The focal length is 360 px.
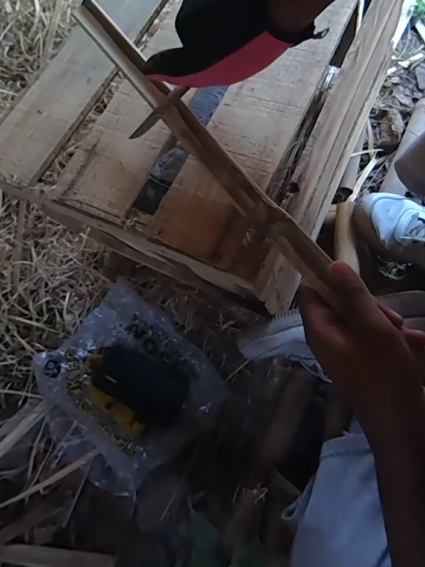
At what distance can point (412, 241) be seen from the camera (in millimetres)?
525

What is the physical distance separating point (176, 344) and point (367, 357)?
0.45 metres

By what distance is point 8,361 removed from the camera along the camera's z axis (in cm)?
76.9

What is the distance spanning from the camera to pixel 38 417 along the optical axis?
2.286ft

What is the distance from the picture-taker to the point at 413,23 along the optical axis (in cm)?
77.5

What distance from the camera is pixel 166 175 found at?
628 millimetres

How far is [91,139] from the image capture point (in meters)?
0.39

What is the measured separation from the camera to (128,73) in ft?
1.12

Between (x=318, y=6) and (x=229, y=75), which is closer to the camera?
(x=318, y=6)

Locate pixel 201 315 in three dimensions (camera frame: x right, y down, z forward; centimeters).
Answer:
(-1.7, 5.3, 70.1)

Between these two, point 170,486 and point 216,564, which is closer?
point 216,564

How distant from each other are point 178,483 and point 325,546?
11.00 inches

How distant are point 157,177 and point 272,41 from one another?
0.40 meters

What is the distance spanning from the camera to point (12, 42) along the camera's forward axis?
772 millimetres

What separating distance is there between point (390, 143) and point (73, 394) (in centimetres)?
79.2

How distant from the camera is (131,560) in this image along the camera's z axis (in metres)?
0.65

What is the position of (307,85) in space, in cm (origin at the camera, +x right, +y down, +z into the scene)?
(9.9, -20.9, 33.5)

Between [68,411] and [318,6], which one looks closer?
[318,6]

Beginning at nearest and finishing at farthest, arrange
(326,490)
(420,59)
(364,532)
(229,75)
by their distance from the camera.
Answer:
(229,75)
(364,532)
(326,490)
(420,59)

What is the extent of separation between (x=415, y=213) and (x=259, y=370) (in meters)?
0.39

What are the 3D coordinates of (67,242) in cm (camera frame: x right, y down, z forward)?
(-28.3, -9.1, 75.0)

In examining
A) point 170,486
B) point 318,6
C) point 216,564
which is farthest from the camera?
point 170,486

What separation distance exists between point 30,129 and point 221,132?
0.746 ft
